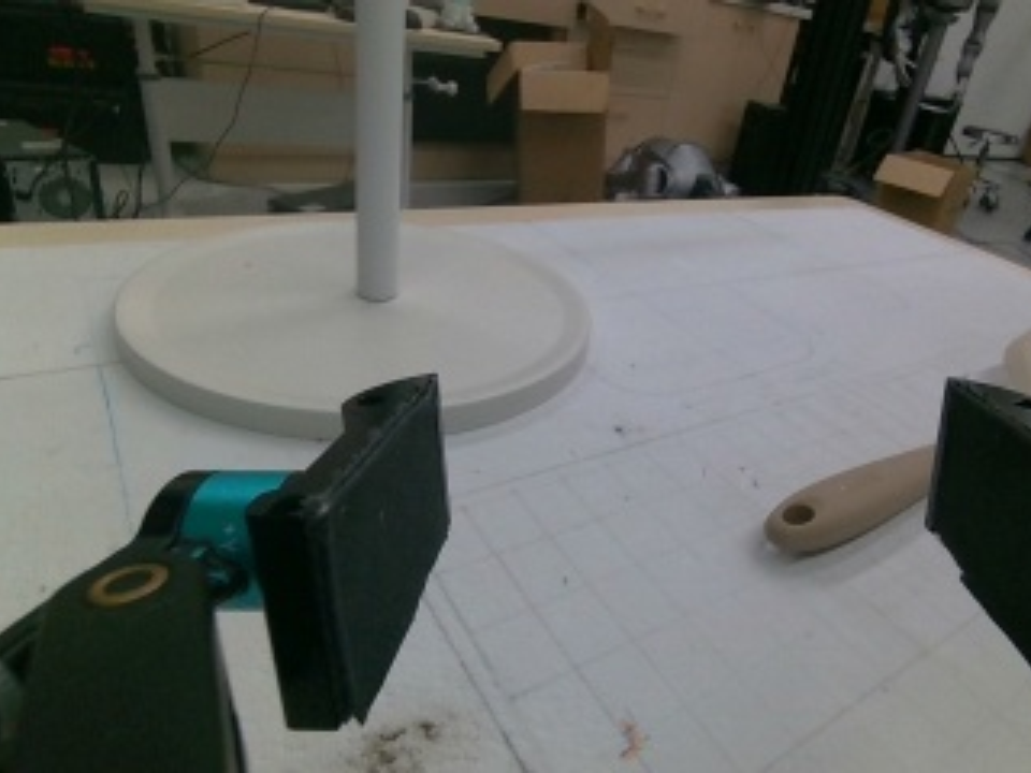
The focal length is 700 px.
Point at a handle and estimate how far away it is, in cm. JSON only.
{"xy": [845, 504], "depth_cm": 25.0}
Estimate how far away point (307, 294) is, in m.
0.330
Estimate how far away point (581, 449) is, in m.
0.278
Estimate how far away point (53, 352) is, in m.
0.274
